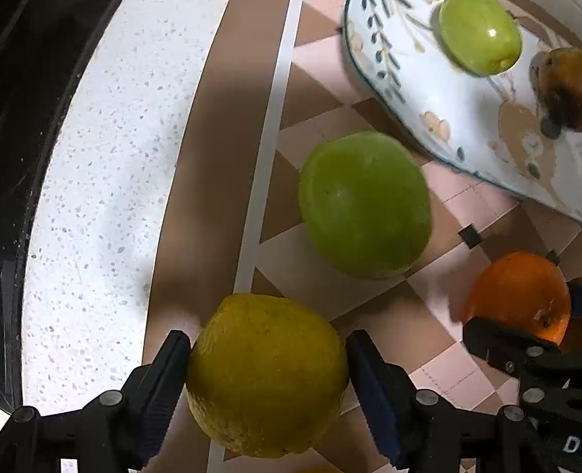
For this photo, is pixel [401, 371] or pixel [468, 316] closer to the camera? Answer: Pixel [401, 371]
Range to pixel [237, 386]? Answer: Around 0.088 m
Tell me if pixel [491, 271] is nearer to the camera than 0.056 m. Answer: No
What is the distance between pixel [159, 422] and pixel [468, 316], measured point to point? Answer: Around 0.147 m
Tell me how far into the scene pixel [159, 422] sits, measured from the camera. Answer: Around 0.070 m
Distance of pixel [421, 248] from camera < 0.06 m? Answer: No
Tell me if pixel [33, 291] is beyond 0.08 m from the camera. Answer: Yes
